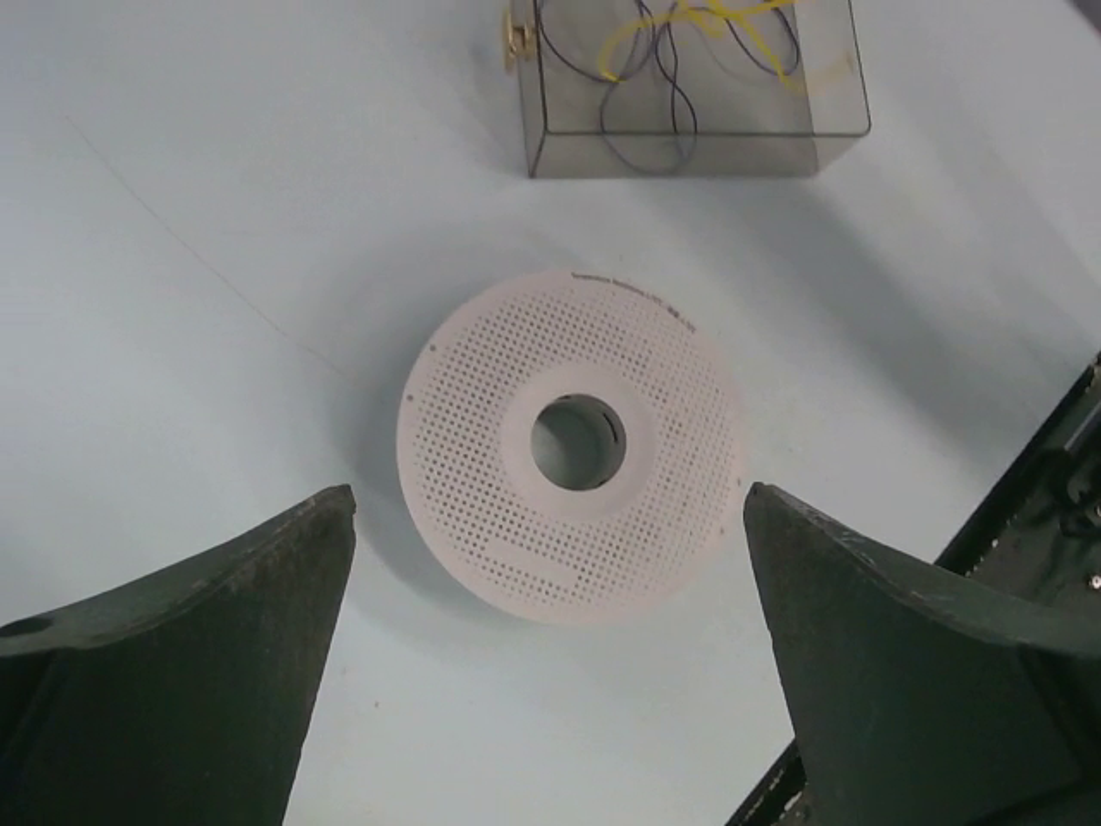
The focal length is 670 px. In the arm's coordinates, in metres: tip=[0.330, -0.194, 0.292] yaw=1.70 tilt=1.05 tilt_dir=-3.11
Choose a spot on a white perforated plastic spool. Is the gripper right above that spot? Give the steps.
White perforated plastic spool: at (547, 551)
Spot straight below the gripper: (484, 514)
Offset right in the picture ≈ 0.035 m
Offset up in the picture ≈ -0.020 m
Picture right, in the arm's axes = (cos(yaw), sin(yaw)) = (cos(1.70), sin(1.70)) = (-0.129, 0.992)
Picture up, in the arm's axes = (-sin(yaw), cos(yaw)) = (-0.992, -0.129)
Move = offset right · picture right + offset up · picture up = 0.035 · (-0.129, 0.992) + (-0.020) · (-0.992, -0.129) = (0.015, 0.037) m
Goal = tip + move = (0.330, -0.194) + (0.015, 0.037) = (0.345, -0.157) m
Length of the move = √(0.015² + 0.037²) = 0.040 m
Lined up (within 0.02 m)? 0.040 ≥ 0.02, so no
